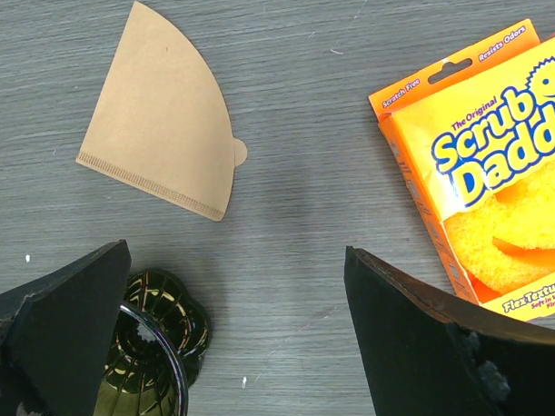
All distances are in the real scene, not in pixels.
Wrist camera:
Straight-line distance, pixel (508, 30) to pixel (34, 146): 32.4 centimeters.
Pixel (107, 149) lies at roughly 27.0 centimeters from the camera.
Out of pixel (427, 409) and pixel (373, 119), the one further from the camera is pixel (373, 119).
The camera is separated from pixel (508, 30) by 24.8 centimeters.
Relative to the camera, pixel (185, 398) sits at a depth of 19.5 centimeters.
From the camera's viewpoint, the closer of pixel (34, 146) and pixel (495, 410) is pixel (495, 410).
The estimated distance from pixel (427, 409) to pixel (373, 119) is 20.1 centimeters.
